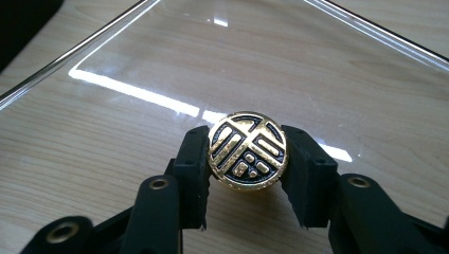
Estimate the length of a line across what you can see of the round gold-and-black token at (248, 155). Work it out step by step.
True span: about 3.1 cm
Endpoints: (246, 111), (250, 189)
Span in the image = sqrt((250 - 246)^2 + (189 - 111)^2) = 78 px
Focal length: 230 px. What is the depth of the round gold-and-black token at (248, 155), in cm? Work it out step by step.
Distance from the camera = focal length * true span / span in the image = 230 * 3.1 / 78 = 9.1 cm
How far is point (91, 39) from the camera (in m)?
0.175
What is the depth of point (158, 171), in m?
0.129
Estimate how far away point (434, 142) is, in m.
0.131
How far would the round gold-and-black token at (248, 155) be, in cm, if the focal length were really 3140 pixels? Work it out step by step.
Distance from the camera = focal length * true span / span in the image = 3140 * 3.1 / 78 = 124.8 cm
